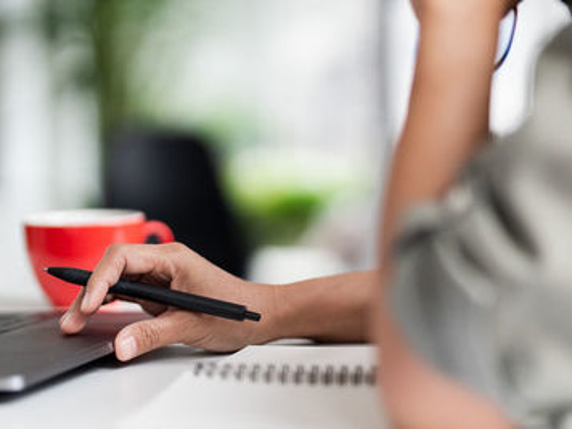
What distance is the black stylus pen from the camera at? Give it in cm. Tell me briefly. That's 83.6 cm.
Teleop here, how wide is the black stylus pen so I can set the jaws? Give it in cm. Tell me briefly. Probably around 0.9 cm.
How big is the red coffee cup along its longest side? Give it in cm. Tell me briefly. 10.3 cm end to end.
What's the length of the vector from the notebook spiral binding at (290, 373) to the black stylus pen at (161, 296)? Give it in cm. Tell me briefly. 12.0 cm
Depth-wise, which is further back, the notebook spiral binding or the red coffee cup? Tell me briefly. The red coffee cup is deeper.
